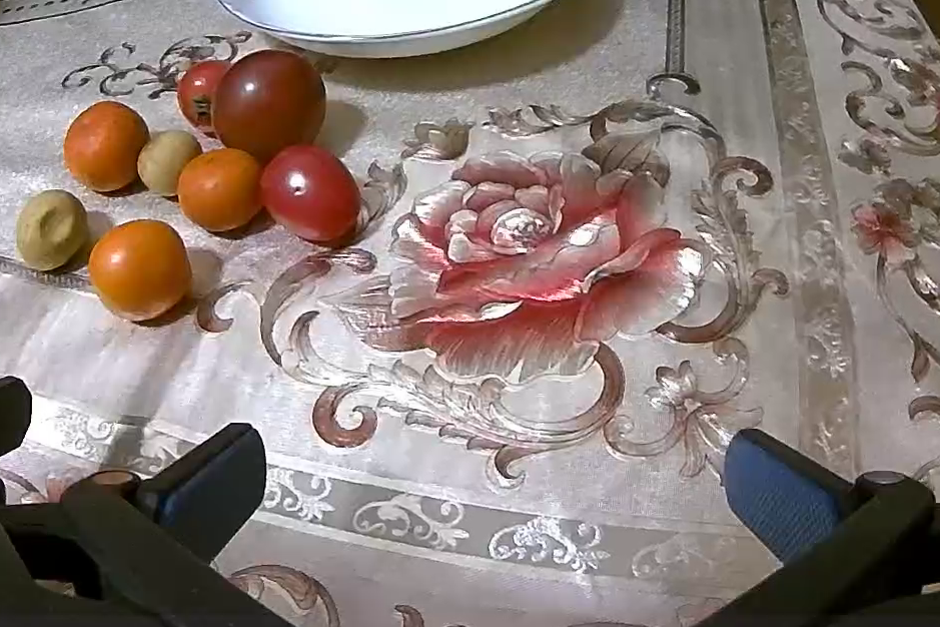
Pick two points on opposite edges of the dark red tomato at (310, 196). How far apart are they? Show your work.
True size: about 2.8 cm
Edges: (282, 225), (342, 164)
Apparent size = sqrt((342 - 282)^2 + (225 - 164)^2) = 86 px
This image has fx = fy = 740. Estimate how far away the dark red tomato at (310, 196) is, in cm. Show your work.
Distance = focal length * true size / apparent size = 740 * 2.8 / 86 = 24.1 cm
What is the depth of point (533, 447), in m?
0.193
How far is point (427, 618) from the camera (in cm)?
16.3
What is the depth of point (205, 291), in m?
0.227
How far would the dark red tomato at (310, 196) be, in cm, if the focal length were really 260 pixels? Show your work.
Distance = focal length * true size / apparent size = 260 * 2.8 / 86 = 8.5 cm
